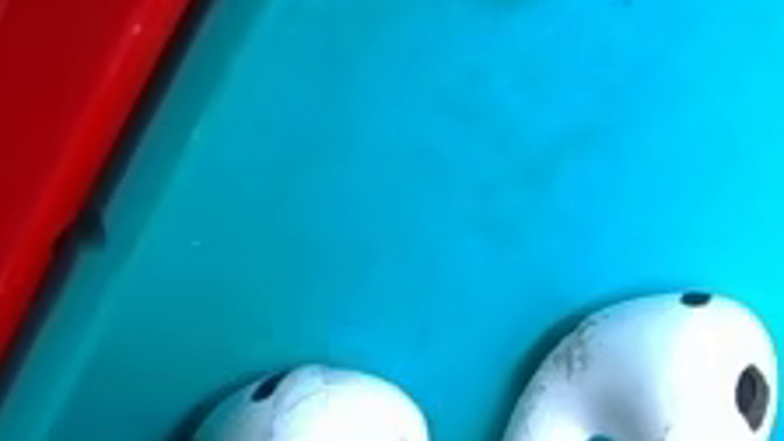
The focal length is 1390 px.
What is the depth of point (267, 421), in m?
0.094
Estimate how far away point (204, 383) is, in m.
0.102
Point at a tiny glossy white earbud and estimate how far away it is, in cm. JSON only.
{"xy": [663, 376], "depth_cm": 10.1}
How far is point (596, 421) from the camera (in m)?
0.106
